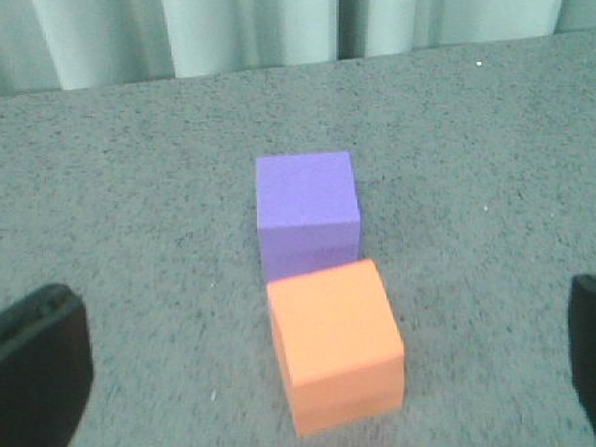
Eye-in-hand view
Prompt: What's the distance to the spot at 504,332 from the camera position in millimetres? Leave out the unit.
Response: 387

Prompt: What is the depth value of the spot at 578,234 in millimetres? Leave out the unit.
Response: 434

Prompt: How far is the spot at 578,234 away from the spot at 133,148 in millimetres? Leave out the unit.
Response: 331

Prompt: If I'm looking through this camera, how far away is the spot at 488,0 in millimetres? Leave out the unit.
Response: 574

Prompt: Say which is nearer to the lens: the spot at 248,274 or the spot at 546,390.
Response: spot at 546,390

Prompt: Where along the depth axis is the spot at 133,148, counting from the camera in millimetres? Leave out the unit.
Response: 505

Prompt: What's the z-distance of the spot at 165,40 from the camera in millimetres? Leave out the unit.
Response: 561

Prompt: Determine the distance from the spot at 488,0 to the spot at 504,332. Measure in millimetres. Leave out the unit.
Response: 331

